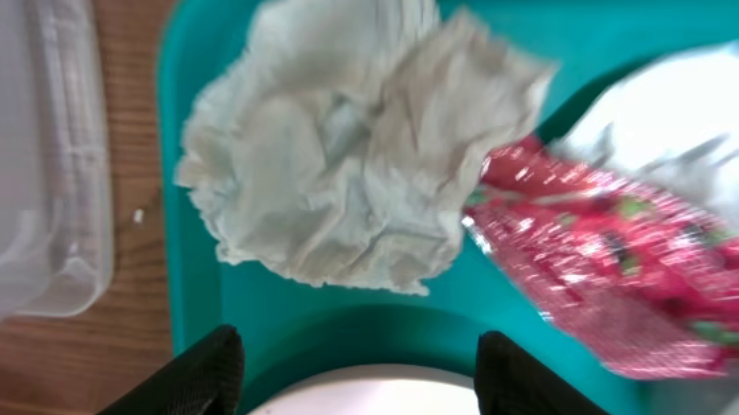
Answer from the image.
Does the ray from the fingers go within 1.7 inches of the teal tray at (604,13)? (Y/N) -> N
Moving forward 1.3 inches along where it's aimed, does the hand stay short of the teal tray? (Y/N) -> Y
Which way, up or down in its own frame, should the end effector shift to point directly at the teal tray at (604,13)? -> up
